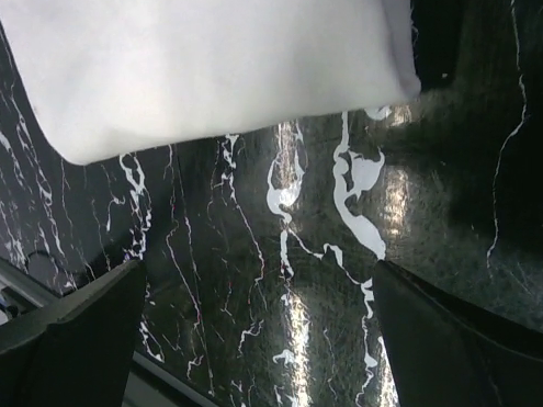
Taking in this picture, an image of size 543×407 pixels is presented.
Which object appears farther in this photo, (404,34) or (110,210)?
(110,210)

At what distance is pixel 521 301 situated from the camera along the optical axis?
156 millimetres

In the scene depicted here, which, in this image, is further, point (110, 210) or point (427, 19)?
point (110, 210)

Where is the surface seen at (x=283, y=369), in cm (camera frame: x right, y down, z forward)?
(0.7, 10.1, 25.9)

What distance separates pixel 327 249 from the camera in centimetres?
20.5

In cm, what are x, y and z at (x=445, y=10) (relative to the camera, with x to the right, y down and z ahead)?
(5.6, -6.2, 14.0)

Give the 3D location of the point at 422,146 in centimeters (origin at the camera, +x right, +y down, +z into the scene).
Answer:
(5.6, -2.1, 16.0)

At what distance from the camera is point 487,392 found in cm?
7.5

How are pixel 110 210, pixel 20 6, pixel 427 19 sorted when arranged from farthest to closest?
pixel 110 210, pixel 20 6, pixel 427 19

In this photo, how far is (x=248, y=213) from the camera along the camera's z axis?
23.1cm

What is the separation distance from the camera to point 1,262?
1.907 feet

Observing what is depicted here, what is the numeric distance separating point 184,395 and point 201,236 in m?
0.18

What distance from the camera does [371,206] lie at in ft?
0.60

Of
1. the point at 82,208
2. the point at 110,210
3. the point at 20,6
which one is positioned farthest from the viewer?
the point at 82,208

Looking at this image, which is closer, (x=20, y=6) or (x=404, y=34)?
(x=404, y=34)

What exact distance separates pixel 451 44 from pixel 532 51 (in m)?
0.02

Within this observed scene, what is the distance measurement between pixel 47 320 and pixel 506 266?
14.8 centimetres

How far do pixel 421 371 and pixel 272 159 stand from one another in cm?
12.6

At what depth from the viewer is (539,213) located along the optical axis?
0.468ft

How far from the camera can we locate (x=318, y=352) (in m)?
0.23

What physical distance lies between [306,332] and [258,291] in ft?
0.12

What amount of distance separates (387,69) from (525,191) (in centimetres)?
6.1

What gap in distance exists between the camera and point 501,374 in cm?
7.0
